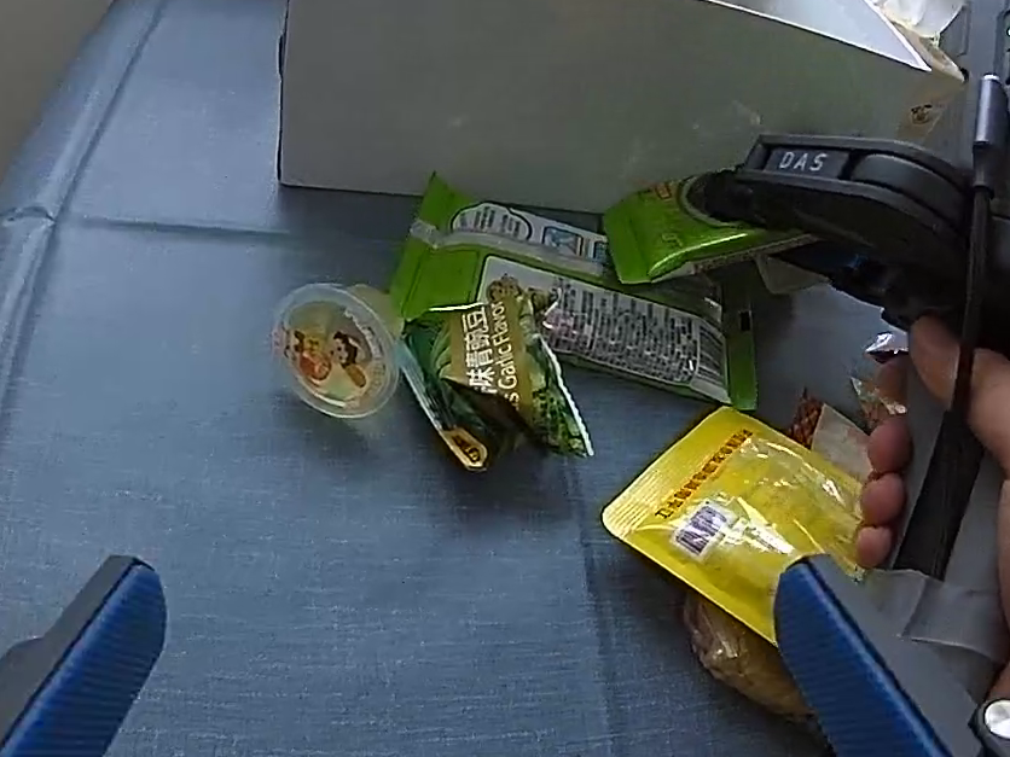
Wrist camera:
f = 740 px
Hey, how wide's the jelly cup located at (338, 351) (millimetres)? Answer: approximately 43 millimetres
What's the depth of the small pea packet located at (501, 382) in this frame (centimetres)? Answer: approximately 23.6 centimetres
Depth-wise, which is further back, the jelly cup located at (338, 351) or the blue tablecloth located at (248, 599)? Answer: the jelly cup
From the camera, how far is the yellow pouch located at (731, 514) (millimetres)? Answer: approximately 226 millimetres
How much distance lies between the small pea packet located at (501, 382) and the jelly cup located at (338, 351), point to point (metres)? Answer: approximately 0.055 metres
